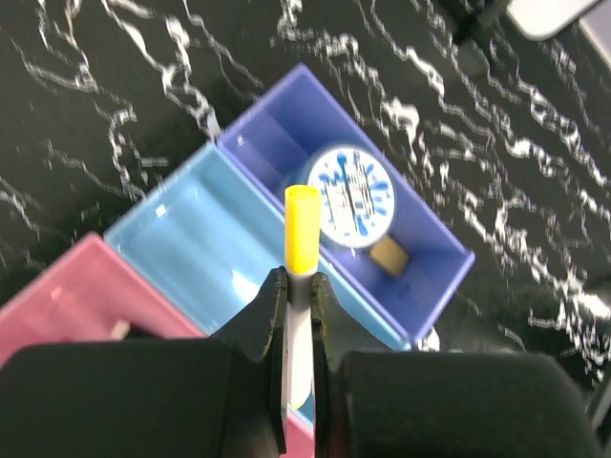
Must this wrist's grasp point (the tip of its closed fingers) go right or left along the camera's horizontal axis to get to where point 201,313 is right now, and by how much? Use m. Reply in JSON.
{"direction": "left", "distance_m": 0.070}

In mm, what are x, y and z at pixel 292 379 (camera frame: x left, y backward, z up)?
(6, -155, -61)

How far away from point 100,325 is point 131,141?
0.402ft

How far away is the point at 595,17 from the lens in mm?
421

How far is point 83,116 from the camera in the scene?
0.243 metres

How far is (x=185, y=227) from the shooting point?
0.255 metres

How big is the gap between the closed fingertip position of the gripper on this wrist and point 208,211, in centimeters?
13.5

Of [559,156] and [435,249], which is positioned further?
[559,156]

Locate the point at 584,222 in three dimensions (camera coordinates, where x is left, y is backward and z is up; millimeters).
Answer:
(-300, -398, 11)

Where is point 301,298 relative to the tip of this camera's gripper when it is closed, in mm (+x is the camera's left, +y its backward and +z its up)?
(0, 10, -5)

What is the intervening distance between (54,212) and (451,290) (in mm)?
257

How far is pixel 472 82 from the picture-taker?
0.357 metres

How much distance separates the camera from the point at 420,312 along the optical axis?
240 millimetres

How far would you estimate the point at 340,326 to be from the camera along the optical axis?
9.1cm

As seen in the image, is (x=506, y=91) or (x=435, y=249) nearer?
(x=435, y=249)

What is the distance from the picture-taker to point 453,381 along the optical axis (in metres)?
0.032

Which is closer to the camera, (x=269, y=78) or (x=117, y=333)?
(x=117, y=333)

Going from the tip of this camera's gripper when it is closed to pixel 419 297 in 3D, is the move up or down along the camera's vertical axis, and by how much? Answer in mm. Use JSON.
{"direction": "down", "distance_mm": 25}

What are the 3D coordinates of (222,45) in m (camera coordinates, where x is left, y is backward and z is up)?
(0.063, -0.277, 0.140)

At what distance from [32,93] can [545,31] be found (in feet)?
1.390

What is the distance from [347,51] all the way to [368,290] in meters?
0.201

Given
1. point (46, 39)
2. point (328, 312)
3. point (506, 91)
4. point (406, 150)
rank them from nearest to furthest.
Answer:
point (328, 312)
point (46, 39)
point (406, 150)
point (506, 91)

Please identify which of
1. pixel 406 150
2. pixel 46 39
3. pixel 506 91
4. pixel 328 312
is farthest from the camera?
pixel 506 91

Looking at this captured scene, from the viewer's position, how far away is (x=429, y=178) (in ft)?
1.090

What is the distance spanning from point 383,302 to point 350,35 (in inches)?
8.85

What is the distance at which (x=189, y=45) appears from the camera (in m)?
0.269

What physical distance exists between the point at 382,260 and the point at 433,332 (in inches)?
3.43
